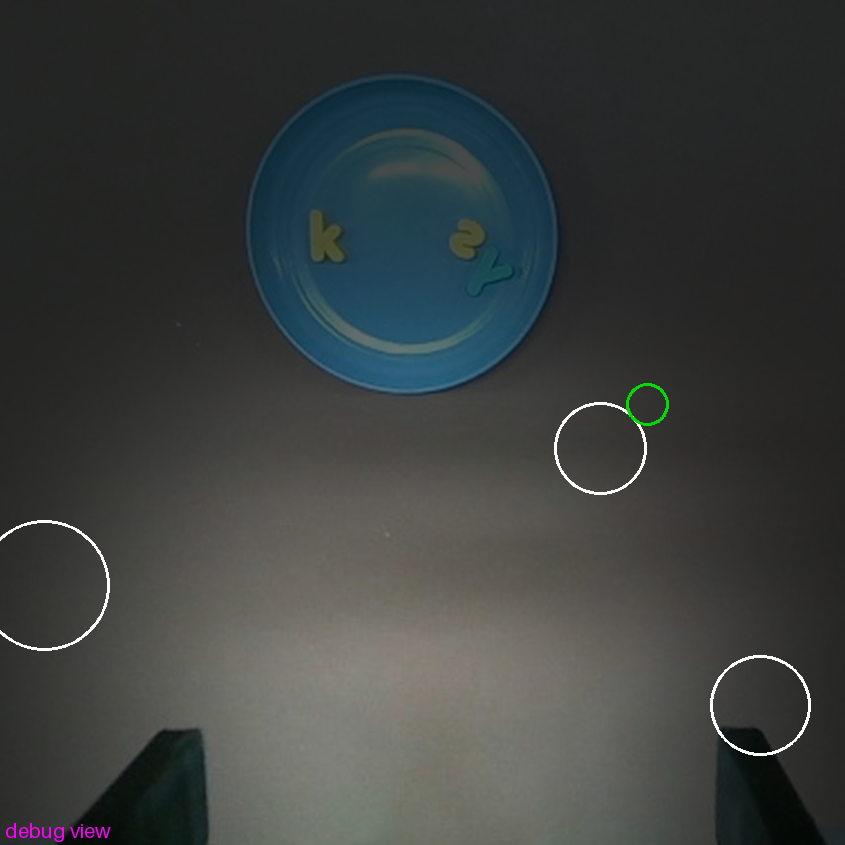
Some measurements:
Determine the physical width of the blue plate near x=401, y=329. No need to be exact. 20 cm.
